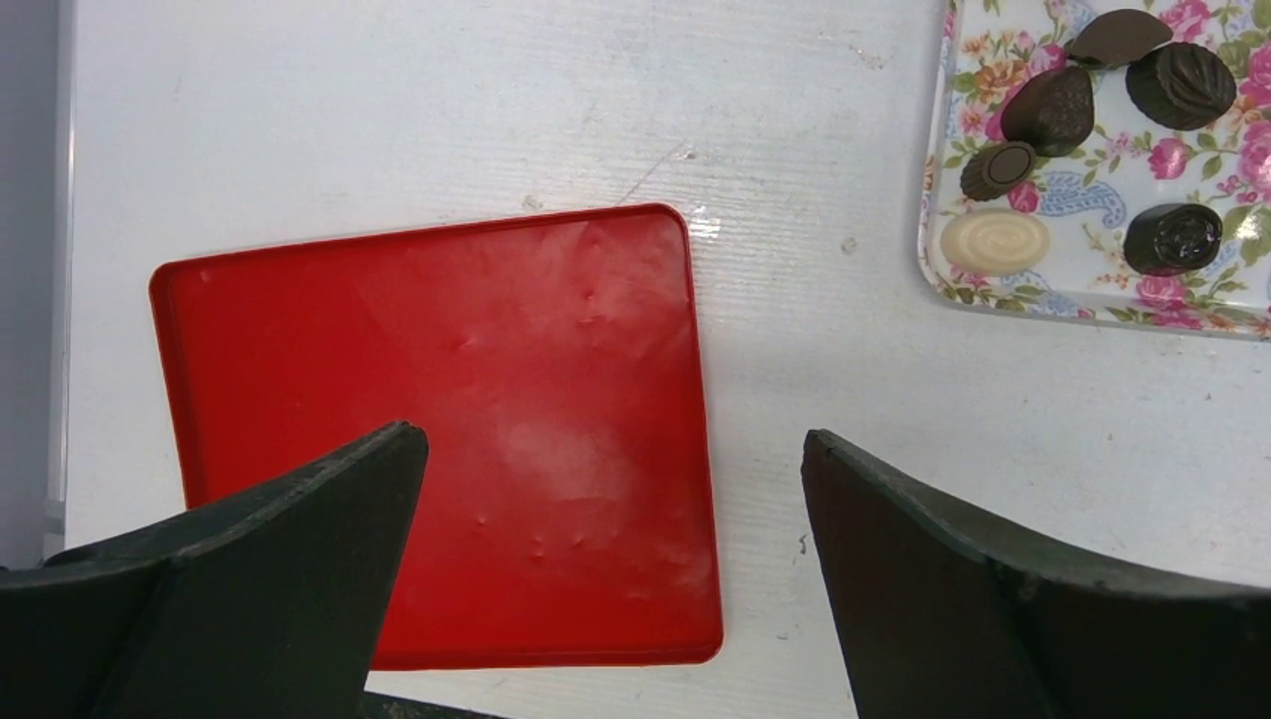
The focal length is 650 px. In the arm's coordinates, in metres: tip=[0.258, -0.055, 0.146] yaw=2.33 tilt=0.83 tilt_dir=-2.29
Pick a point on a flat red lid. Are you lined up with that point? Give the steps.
Flat red lid: pixel (450, 435)
Spot straight below the gripper: (655, 387)
Gap right in the picture: about -0.095 m
Gap up in the picture: about -0.024 m
Picture right, in the arm's axes = (cos(yaw), sin(yaw)) = (cos(2.33), sin(2.33)) = (-0.688, 0.725)
Picture up, in the arm's axes = (-sin(yaw), cos(yaw)) = (-0.725, -0.688)
Move = gap right * picture right + gap up * picture up = -0.095 * (-0.688, 0.725) + (-0.024) * (-0.725, -0.688) = (0.083, -0.052) m
Target = tip + move = (0.258, -0.055) + (0.083, -0.052) = (0.341, -0.107) m
Distance to move = sqrt(0.083^2 + (-0.052)^2) = 0.098 m
Lined up (within 0.02 m)? 0.098 >= 0.02, so no
